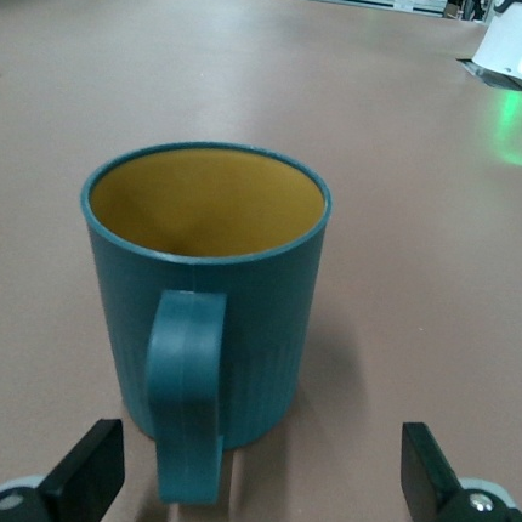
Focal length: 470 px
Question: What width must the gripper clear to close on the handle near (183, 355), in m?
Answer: ~0.017 meters.

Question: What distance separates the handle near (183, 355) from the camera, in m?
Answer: ~0.119 meters.

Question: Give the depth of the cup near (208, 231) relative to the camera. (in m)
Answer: ~0.205 meters.

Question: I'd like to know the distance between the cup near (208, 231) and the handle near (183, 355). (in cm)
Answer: ~9.3 centimeters.

